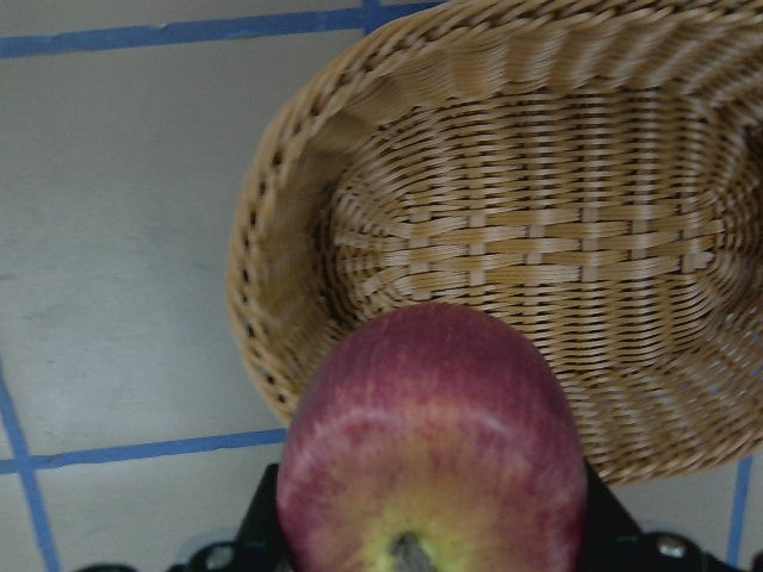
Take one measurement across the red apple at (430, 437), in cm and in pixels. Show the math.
True size: about 6.6 cm
Edges: (287, 437), (577, 437)
Size in pixels = 577 - 287 = 290 px
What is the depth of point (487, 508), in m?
0.11
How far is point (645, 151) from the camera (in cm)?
31.2
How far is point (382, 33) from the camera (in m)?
0.23
